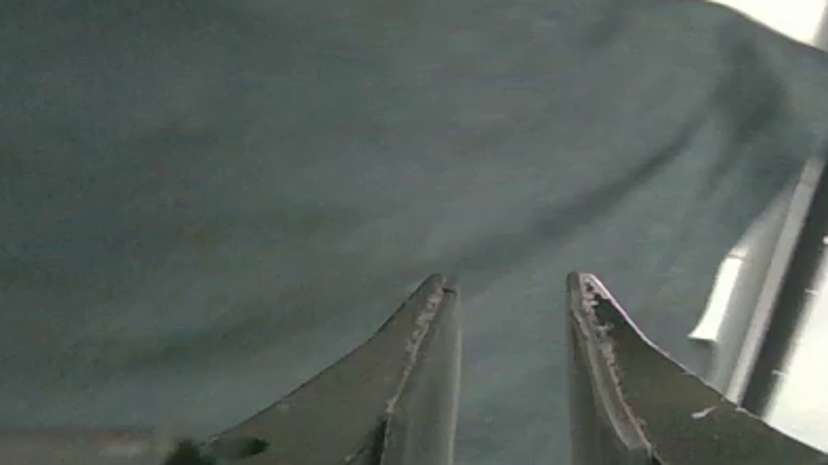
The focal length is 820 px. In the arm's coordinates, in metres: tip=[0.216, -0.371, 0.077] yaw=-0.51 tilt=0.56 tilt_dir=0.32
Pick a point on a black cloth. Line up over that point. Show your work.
Black cloth: pixel (164, 120)
Spot straight below the gripper: (414, 166)
Error right in the picture ≈ -0.053 m
Error up in the picture ≈ 0.022 m
Picture right, in the arm's axes = (cos(yaw), sin(yaw)) = (cos(-0.51), sin(-0.51)) = (0.873, -0.488)
Picture up, in the arm's axes = (-sin(yaw), cos(yaw)) = (0.488, 0.873)
Move = error right × picture right + error up × picture up = -0.053 × (0.873, -0.488) + 0.022 × (0.488, 0.873) = (-0.036, 0.045) m
Target = tip + move = (0.216, -0.371) + (-0.036, 0.045) = (0.180, -0.326) m
Length of the move = √((-0.036)² + 0.045²) = 0.058 m
Lined up before moving (within 0.02 m)? 0.058 ≥ 0.02, so no
